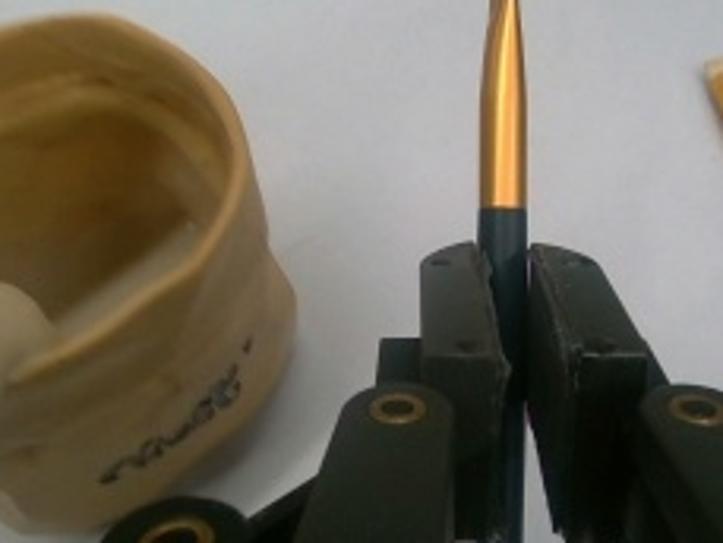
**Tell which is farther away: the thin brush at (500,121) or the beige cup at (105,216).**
the beige cup

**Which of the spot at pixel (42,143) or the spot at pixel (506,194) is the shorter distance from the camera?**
the spot at pixel (506,194)

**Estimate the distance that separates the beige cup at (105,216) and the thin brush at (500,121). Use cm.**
11.4 centimetres

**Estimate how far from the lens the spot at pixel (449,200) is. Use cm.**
20.1 centimetres

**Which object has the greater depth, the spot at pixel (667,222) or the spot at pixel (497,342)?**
the spot at pixel (667,222)

